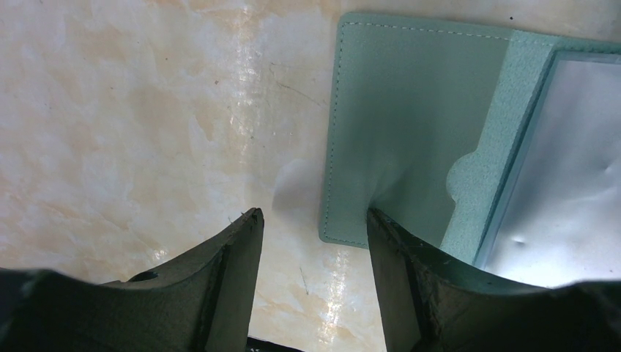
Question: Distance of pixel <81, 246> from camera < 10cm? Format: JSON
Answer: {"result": false}

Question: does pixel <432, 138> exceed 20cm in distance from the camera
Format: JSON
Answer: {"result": false}

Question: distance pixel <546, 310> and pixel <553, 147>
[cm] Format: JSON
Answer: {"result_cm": 10.8}

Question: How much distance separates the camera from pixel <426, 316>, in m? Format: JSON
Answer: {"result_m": 0.075}

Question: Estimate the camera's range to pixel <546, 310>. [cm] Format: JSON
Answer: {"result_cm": 4.1}

